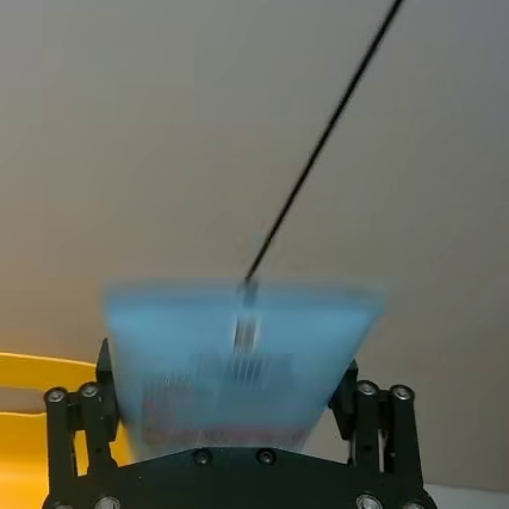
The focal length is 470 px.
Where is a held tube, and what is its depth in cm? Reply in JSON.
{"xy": [265, 328], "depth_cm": 12.3}
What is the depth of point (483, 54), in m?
0.212
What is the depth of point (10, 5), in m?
0.191
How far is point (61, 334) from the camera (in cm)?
31.4
